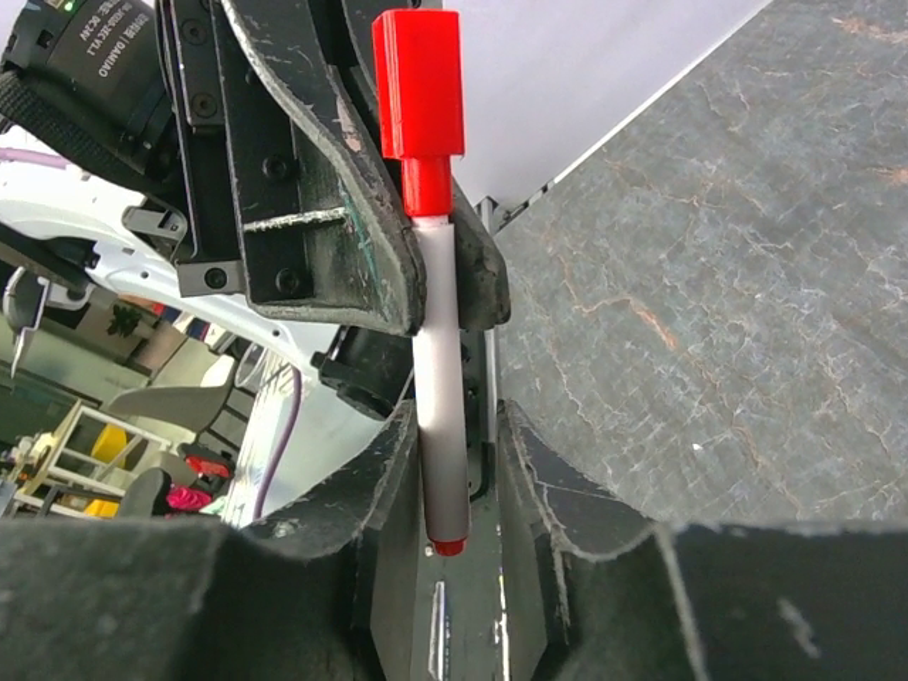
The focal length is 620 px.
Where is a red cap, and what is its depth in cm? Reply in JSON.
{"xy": [417, 34], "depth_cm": 10.7}
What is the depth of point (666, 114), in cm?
56.9
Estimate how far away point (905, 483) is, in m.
0.28
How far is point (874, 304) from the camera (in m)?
0.33
